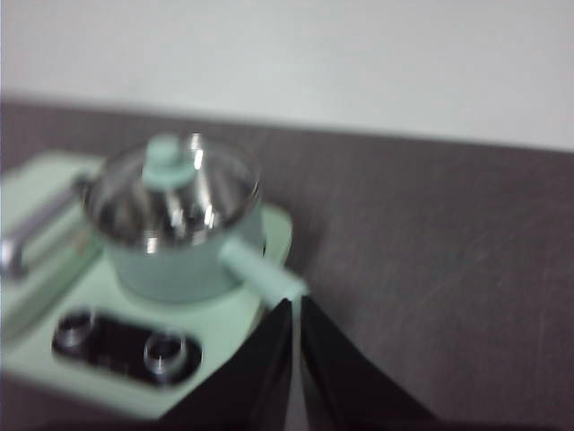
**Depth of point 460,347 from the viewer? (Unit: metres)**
0.403m from the camera.

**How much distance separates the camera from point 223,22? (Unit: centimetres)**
The depth is 69.7cm.

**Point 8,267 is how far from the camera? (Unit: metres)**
0.348m.

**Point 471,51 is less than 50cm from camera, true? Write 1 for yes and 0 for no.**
0

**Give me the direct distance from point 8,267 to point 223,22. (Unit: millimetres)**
Close to 526mm.

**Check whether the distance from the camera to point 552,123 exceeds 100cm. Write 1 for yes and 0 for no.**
0

